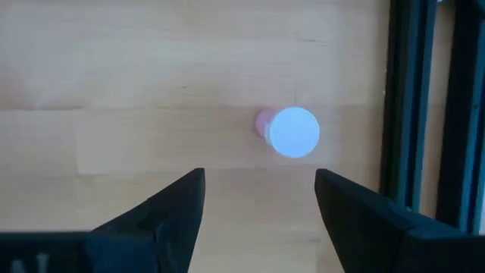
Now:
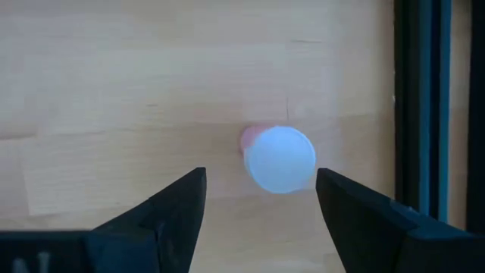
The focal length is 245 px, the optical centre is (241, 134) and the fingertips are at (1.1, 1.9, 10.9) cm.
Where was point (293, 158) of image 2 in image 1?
[303, 131]
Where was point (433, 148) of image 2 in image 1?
[413, 136]
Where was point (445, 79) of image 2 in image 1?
[426, 79]
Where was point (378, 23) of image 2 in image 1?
[375, 28]
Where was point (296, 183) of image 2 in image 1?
[306, 150]
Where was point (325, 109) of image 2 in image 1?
[326, 99]
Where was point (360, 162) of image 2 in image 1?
[353, 145]
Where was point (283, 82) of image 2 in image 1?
[292, 73]
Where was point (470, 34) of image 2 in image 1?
[450, 43]
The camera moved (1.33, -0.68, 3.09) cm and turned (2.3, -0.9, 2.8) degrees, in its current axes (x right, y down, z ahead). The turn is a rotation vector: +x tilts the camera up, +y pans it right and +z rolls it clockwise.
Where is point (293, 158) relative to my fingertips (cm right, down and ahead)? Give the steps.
In image 1: (303, 131)
Lens distortion: small
Corrected for the turn = (303, 131) rotated by (-2.3, 0.9, -2.8) degrees = (307, 138)
Disparity in y = 138 - 158 = -20 px
Pixels from centre = 138 - 134 = 4 px
Depth = (focal length * move down - pixels from centre * move ahead) / disparity = (245 * (-0.68) - 4 * 3.09) / (-20) = (-166.6 - 12.36) / (-20) = -178.96 / (-20) = 8.9 cm
Right of the camera = (x - centre x) * depth / focal length = (293 - 241) * 8.9 / 245 = 1.9 cm
Down from the camera = (y - centre y) * depth / focal length = (158 - 134) * 8.9 / 245 = 0.9 cm
Offset = (right, down, depth) - fingertips = (1.9, 0.9, 8.9) - (1.1, 1.9, 10.9) = (0.8, -1.0, -2.0) cm
Between the fingers? maybe
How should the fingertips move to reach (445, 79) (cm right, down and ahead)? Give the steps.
In image 1: (426, 79)
Lens distortion: small
Corrected for the turn = (426, 79) rotated by (-2.3, 0.9, -2.8) degrees = (428, 80)
Disparity in x = 428 - 445 = -17 px
Pixels from centre = 428 - 241 = 187 px
Depth = (focal length * move right - pixels from centre * move ahead) / disparity = (245 * 1.33 - 187 * 3.09) / (-17) = (325.85 - 577.83) / (-17) = -251.98 / (-17) = 14.8 cm
Right of the camera ~ 12.5 cm
Down from the camera ~ -3.4 cm
Offset = (right, down, depth) - fingertips = (12.5, -3.4, 14.8) - (1.1, 1.9, 10.9) = (11.4, -5.3, 3.9) cm
Between the fingers? no
